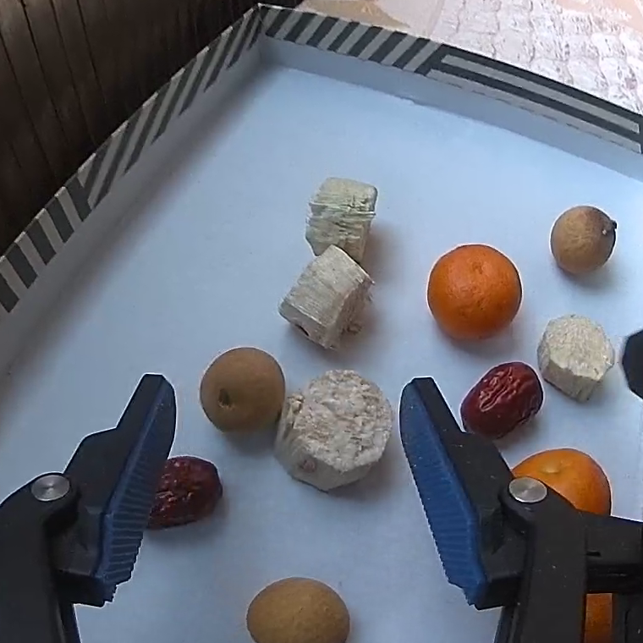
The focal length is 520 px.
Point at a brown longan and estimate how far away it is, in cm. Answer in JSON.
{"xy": [242, 391], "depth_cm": 13.7}
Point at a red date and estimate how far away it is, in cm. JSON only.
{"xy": [185, 490], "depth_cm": 12.4}
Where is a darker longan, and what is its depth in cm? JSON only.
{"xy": [582, 240], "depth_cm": 16.8}
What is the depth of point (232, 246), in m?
0.19
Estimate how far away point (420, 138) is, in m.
0.23
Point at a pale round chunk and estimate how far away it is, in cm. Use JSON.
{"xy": [334, 428], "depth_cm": 13.2}
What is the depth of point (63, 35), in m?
0.29
